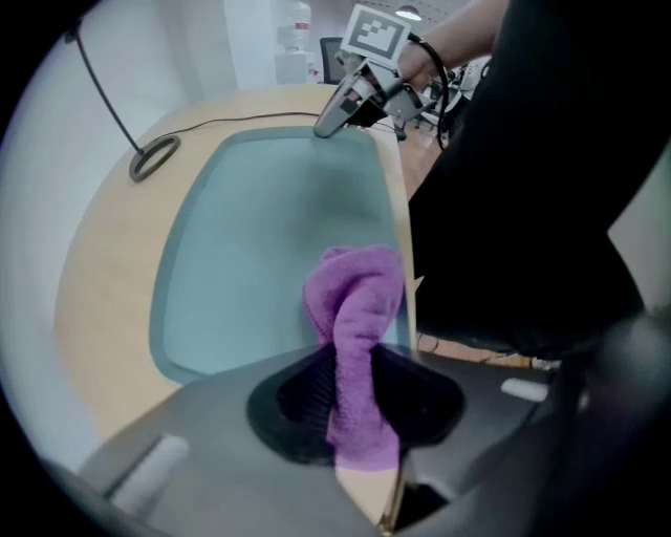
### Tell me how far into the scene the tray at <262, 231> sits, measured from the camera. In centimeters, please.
roughly 14.4cm

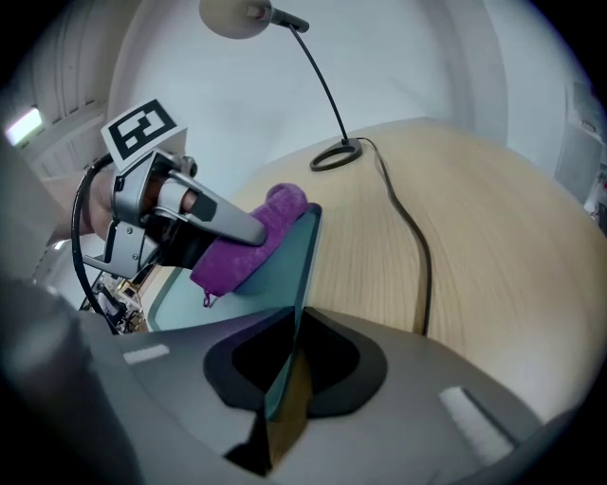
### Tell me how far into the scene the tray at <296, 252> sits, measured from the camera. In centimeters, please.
roughly 15.6cm

